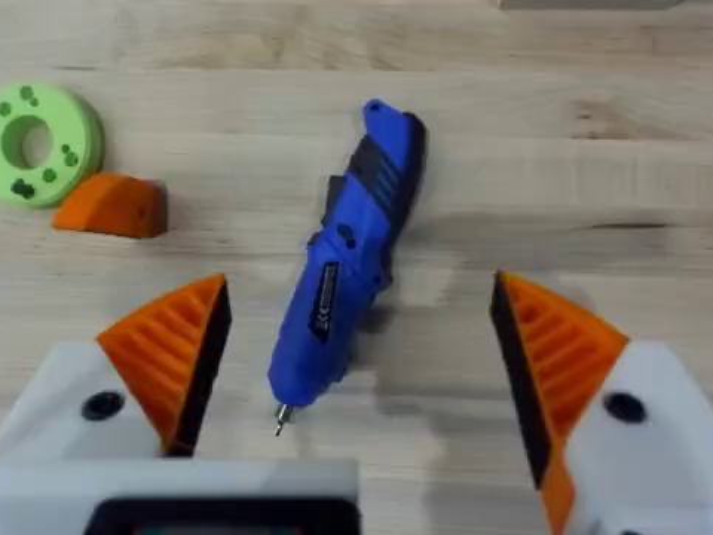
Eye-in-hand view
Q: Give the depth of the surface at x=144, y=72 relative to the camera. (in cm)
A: 38.6 centimeters, roughly.
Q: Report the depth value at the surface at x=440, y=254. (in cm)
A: It's roughly 37.3 centimeters from the lens.
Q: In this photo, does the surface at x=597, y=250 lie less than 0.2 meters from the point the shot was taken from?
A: no
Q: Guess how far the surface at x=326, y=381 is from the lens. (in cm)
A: I'd estimate 34.3 centimeters.
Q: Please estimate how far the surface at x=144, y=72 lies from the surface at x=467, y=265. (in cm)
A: Around 26.7 centimeters.
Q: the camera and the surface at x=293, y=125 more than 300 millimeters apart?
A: yes
